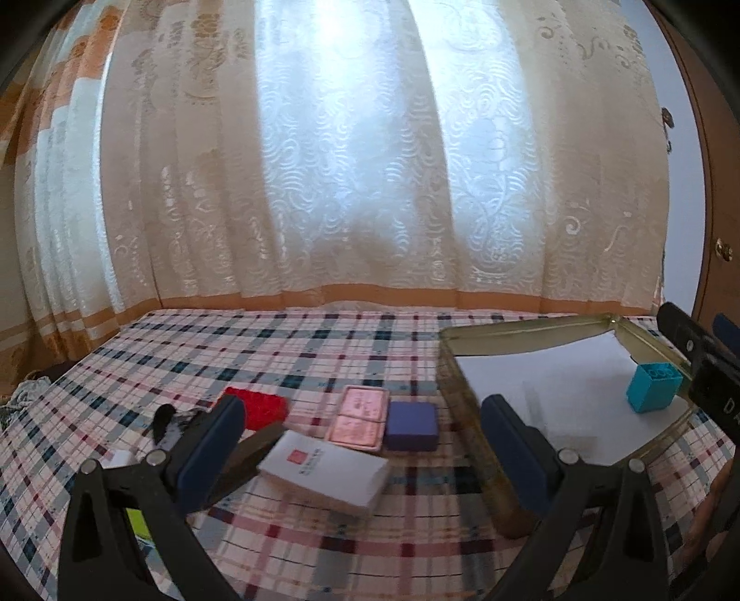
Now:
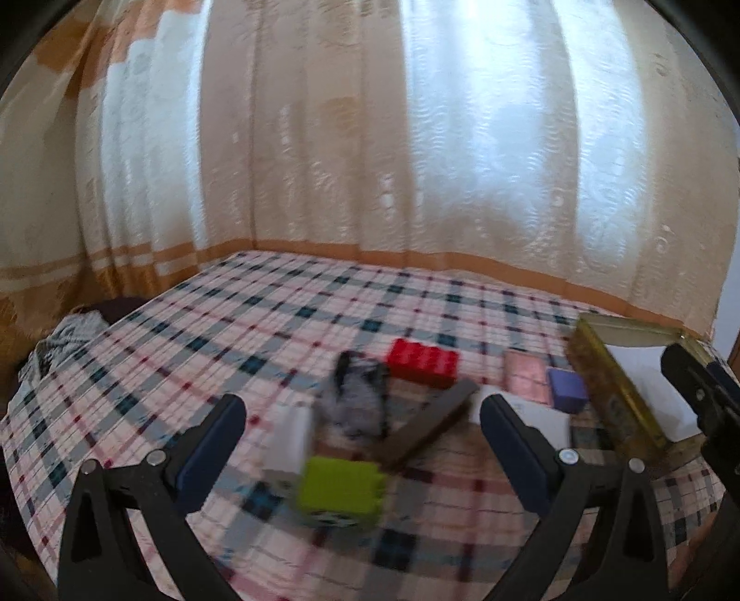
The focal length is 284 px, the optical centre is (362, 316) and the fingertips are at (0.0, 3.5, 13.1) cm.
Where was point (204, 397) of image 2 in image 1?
[94, 446]
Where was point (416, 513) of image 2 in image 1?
[213, 548]
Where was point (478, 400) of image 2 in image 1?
[275, 446]
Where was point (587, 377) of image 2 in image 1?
[451, 404]
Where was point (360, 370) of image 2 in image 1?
[179, 419]
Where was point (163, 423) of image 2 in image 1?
[68, 466]
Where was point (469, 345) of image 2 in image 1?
[316, 383]
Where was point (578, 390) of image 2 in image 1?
[425, 424]
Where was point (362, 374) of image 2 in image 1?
[181, 422]
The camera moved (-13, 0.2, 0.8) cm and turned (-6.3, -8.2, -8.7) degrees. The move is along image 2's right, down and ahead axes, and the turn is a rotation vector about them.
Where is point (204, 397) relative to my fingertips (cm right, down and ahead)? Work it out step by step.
Same point in image 1: (94, 446)
Lens distortion: too large to triangulate
Estimated depth ≈ 21.0 cm
Right of the camera ≈ -13.6 cm
Down from the camera ≈ 7.0 cm
Offset = (right, down, depth) - fingertips = (-13.6, 7.0, 21.0) - (0.0, 3.5, 13.1) = (-13.6, 3.5, 7.9) cm
Is that point where the fingertips would close? no
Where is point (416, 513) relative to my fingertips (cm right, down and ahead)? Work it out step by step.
Same point in image 1: (213, 548)
Lens distortion: too large to triangulate
Estimated depth ≈ 13.6 cm
Right of the camera ≈ 3.2 cm
Down from the camera ≈ 11.7 cm
Offset = (right, down, depth) - fingertips = (3.2, 11.7, 13.6) - (0.0, 3.5, 13.1) = (3.2, 8.2, 0.5) cm
Is that point where the fingertips would close? no
